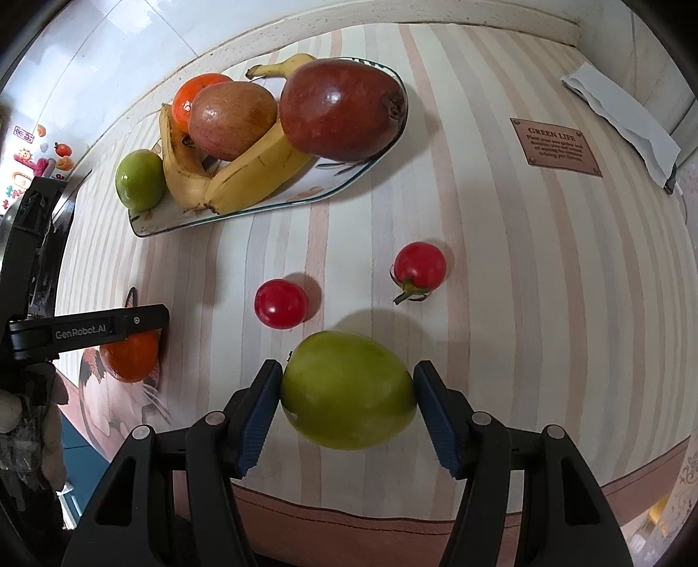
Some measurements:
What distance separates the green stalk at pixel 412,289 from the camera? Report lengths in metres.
0.130m
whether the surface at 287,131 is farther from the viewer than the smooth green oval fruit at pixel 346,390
yep
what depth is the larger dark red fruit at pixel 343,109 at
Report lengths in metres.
0.098m
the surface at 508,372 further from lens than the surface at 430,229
nope
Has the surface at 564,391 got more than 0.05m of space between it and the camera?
yep
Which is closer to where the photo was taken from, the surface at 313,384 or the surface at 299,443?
the surface at 313,384
